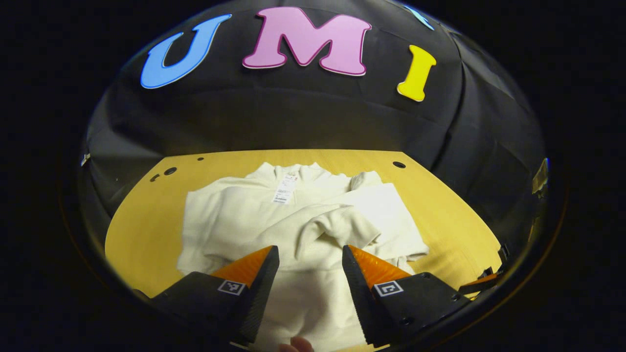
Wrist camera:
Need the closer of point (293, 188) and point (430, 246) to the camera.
point (430, 246)
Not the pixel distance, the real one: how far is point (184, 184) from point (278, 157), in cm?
32.1
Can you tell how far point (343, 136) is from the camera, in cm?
55.7
